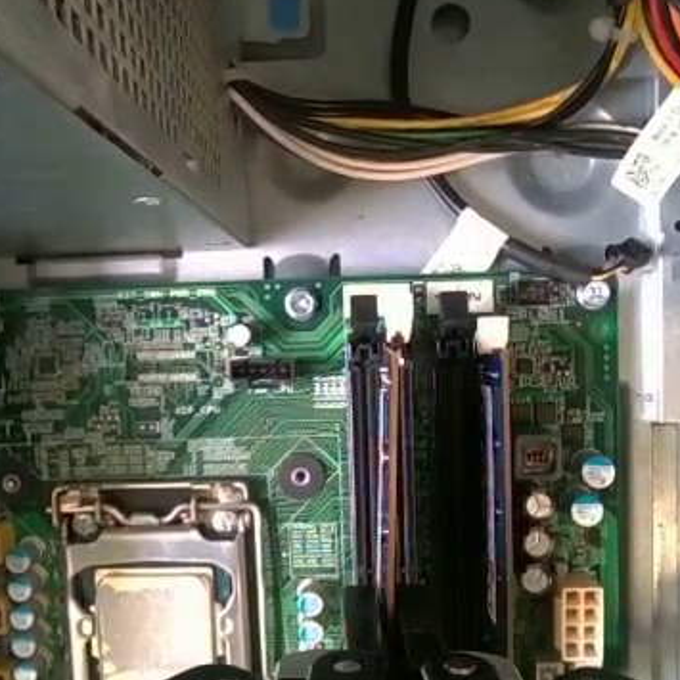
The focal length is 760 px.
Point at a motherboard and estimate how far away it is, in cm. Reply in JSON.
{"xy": [6, 508], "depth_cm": 19.5}
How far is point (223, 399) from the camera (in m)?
0.191
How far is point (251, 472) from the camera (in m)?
0.193
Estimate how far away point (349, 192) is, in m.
0.195
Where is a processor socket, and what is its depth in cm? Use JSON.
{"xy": [163, 556], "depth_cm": 19.0}
